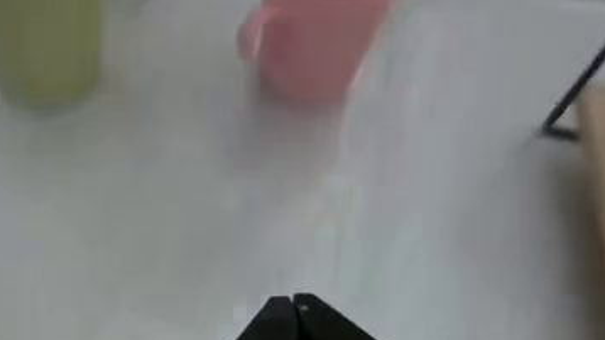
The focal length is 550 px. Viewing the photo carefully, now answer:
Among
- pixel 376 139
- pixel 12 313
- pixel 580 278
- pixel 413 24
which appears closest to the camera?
pixel 12 313

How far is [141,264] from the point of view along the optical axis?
1.010 ft

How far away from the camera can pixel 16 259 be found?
0.294m

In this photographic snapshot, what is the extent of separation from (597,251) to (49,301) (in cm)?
34.6

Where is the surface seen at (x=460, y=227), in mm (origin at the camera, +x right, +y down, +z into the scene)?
(102, 39, 370)

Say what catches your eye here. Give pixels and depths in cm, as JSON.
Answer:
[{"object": "pink mug", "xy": [318, 26], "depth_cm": 35.0}]

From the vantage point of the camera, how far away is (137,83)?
0.397m

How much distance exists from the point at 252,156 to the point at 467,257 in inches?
6.05

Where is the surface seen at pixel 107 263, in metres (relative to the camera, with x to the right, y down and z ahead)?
(-0.114, 0.054, 0.304)

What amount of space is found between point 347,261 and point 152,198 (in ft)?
0.418

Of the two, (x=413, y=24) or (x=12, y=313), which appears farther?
(x=413, y=24)

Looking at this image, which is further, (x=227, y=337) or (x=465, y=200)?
(x=465, y=200)

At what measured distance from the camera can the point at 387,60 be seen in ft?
1.523

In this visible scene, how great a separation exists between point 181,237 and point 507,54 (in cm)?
32.8

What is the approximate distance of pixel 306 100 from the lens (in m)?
0.408

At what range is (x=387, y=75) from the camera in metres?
0.452

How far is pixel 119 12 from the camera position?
44.3cm

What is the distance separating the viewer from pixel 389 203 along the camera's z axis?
1.220 feet
